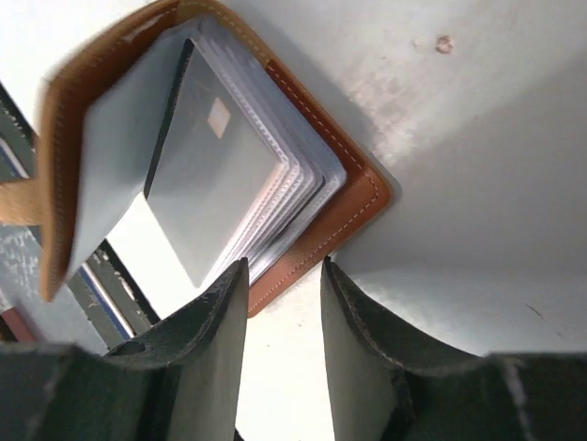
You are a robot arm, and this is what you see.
### Find the distance between point (77, 293) and point (174, 42). Report lengths in cm.
31.1 cm

### Find the distance between point (165, 250) and point (126, 143). Report lengths in cm.
11.3 cm

### Find the distance between point (26, 228) and point (404, 254). Report lengths in cm.
38.6 cm

### Which of these is closer to the viewer: point (165, 250) or point (455, 117)?
point (455, 117)

### Check whether point (174, 42) lies at a greater depth than point (77, 293). Reply YES or NO.
NO

### Give me the range from the camera to point (404, 254). Report lengths in cm.
12.9 cm

